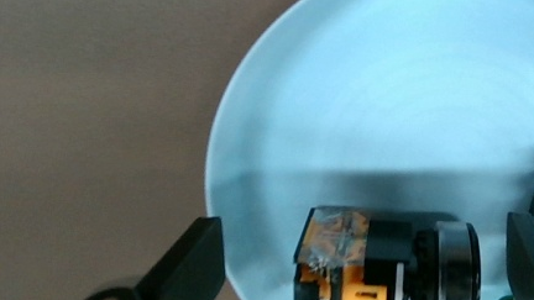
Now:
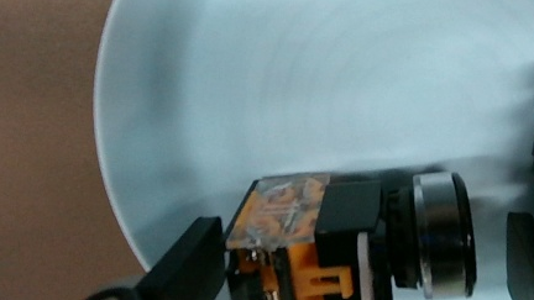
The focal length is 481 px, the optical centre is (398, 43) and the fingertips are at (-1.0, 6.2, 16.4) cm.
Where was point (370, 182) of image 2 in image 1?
[403, 221]
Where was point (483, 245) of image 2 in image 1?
[487, 281]
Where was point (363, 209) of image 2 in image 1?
[400, 244]
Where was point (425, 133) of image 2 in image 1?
[449, 188]
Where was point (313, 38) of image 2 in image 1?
[373, 107]
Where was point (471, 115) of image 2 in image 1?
[486, 178]
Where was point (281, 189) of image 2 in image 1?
[333, 218]
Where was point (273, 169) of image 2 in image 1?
[327, 201]
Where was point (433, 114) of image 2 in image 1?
[457, 173]
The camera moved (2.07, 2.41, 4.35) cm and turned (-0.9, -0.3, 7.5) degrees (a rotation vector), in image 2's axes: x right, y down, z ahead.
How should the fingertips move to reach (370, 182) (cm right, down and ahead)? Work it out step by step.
Same point in image 1: (403, 221)
Lens distortion: small
With the camera's turn undone = (403, 221) rotated by (0.9, 0.3, -7.5) degrees = (428, 210)
Shift in x = 428 - 370 = 58 px
Pixels from centre = 428 - 398 = 30 px
Depth = (focal length * move right - pixels from centre * move ahead) / shift = (481 * 2.07 - 30 * 4.35) / 58 = (995.67 - 130.5) / 58 = 865.17 / 58 = 14.9 cm
Right of the camera = (x - centre x) * depth / focal length = (370 - 398) * 14.9 / 481 = -0.9 cm
Down from the camera = (y - centre y) * depth / focal length = (182 - 43) * 14.9 / 481 = 4.3 cm
Offset = (right, down, depth) - fingertips = (-0.9, 4.3, 14.9) - (-1.0, 6.2, 16.4) = (0.1, -1.9, -1.5) cm
Between the fingers? no
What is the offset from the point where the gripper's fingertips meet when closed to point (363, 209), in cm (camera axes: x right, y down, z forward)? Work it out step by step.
Same point in image 1: (400, 244)
Lens distortion: small
With the camera's turn undone = (400, 244) rotated by (0.9, 0.3, -7.5) degrees = (428, 233)
Shift in x = 428 - 363 = 65 px
Pixels from centre = 428 - 398 = 30 px
Depth = (focal length * move right - pixels from centre * move ahead) / shift = (481 * 2.07 - 30 * 4.35) / 65 = (995.67 - 130.5) / 65 = 865.17 / 65 = 13.3 cm
Right of the camera = (x - centre x) * depth / focal length = (363 - 398) * 13.3 / 481 = -1.0 cm
Down from the camera = (y - centre y) * depth / focal length = (209 - 43) * 13.3 / 481 = 4.6 cm
Offset = (right, down, depth) - fingertips = (-1.0, 4.6, 13.3) - (-1.0, 6.2, 16.4) = (0.0, -1.6, -3.1) cm
Between the fingers? no
